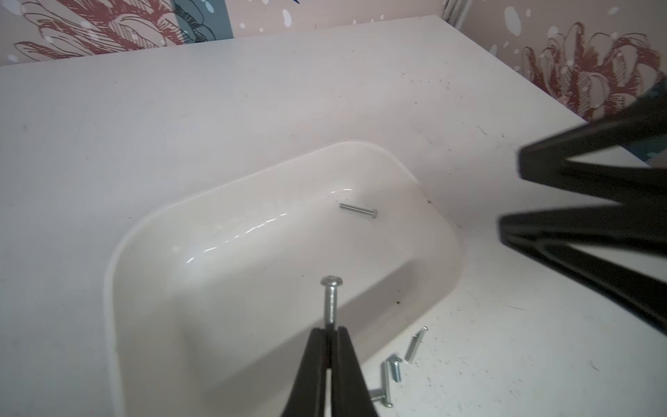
From the storage box @ (234, 274), how far is point (380, 195)? Tell me briefly. roughly 0.181 m
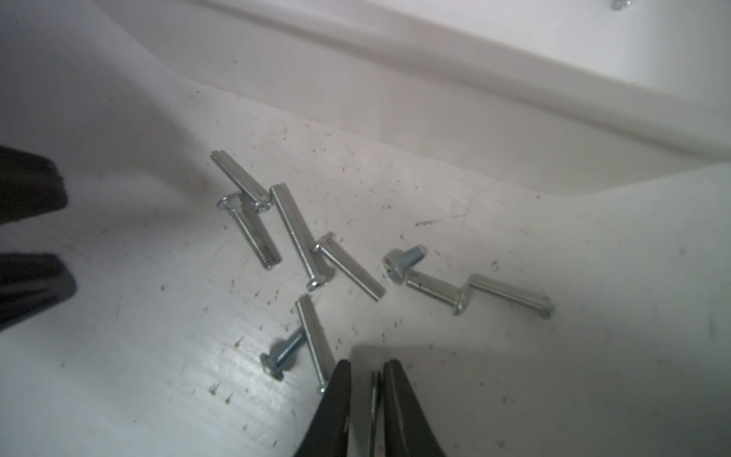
From point (501, 225), how far is the thin screw @ (374, 395)? Tell me briefly. roughly 0.083 m
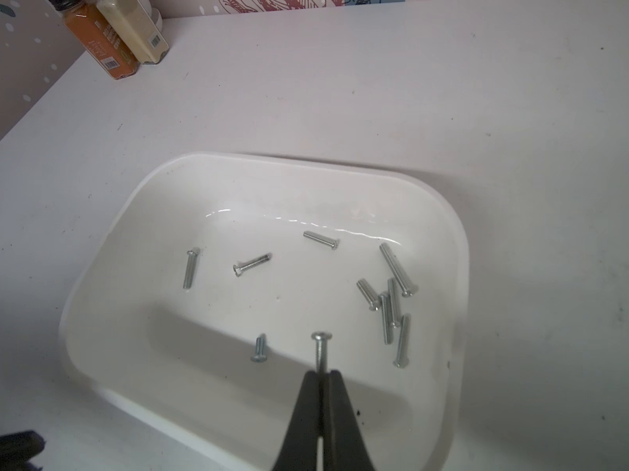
From point (67, 172), how far is point (278, 150)? Tell me briefly. roughly 0.299 m
